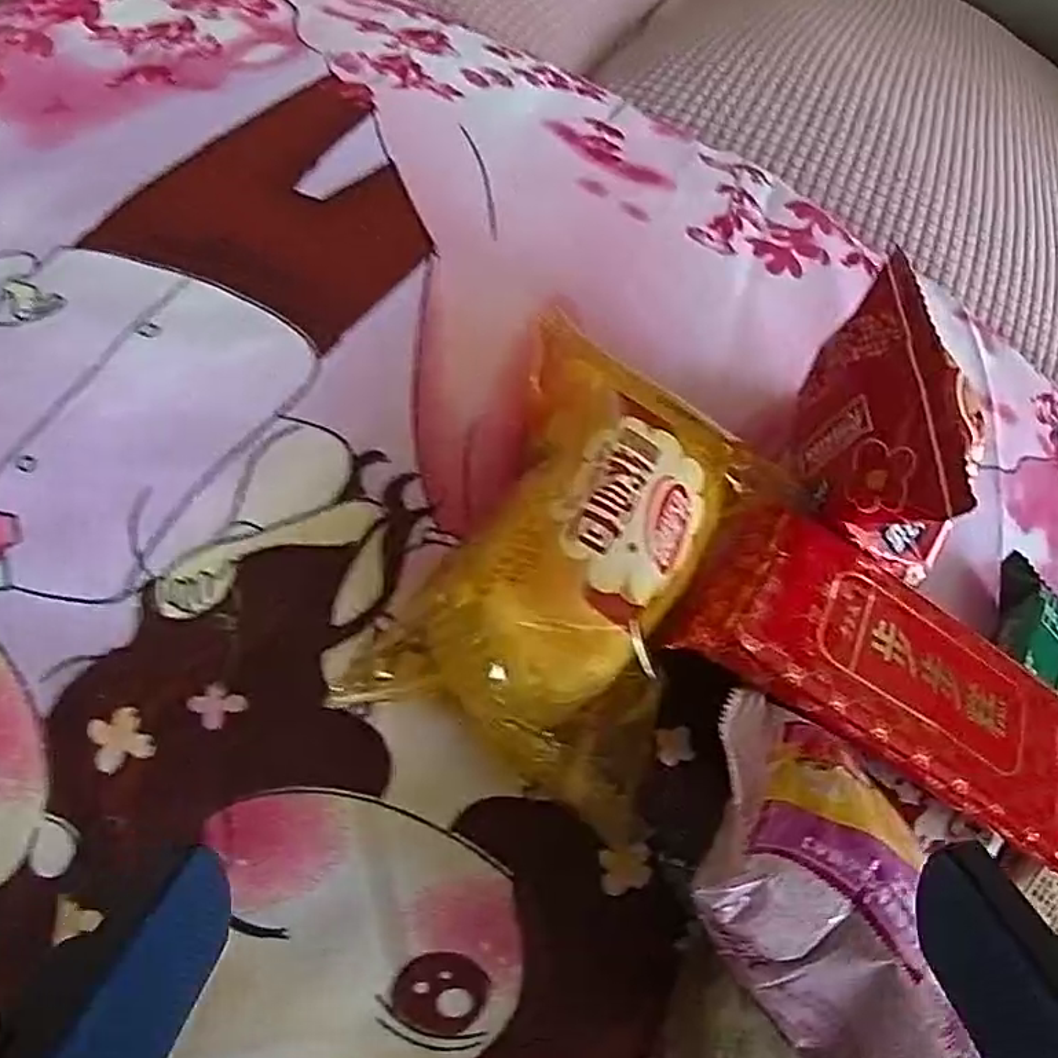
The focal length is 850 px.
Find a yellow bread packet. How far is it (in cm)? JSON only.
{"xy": [537, 623], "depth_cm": 14.8}
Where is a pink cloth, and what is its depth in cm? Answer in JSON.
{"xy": [842, 70], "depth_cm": 37.4}
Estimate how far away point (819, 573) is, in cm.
19.0
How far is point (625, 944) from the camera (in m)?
0.171
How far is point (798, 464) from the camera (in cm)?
20.8
